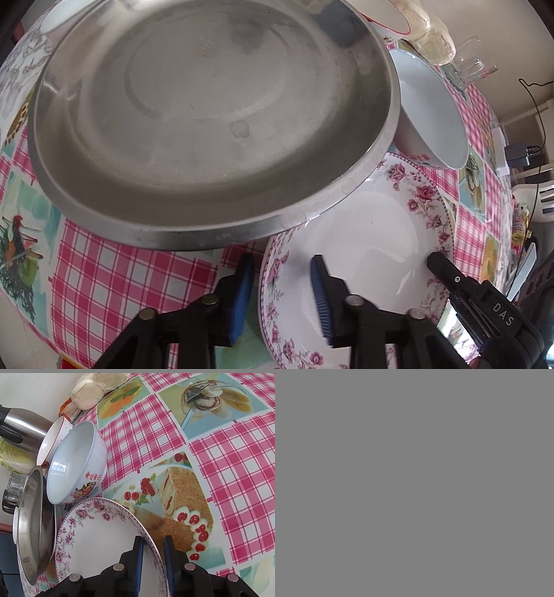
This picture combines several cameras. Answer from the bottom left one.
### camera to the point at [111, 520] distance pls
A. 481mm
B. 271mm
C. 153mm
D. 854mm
C

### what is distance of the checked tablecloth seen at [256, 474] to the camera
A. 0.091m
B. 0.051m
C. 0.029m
A

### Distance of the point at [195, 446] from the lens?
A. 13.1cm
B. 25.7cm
A

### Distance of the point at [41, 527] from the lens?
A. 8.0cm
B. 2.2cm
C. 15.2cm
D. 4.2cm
C

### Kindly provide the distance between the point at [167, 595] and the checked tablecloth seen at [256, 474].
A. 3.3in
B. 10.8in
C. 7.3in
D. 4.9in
D

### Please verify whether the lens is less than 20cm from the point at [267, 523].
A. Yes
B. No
A

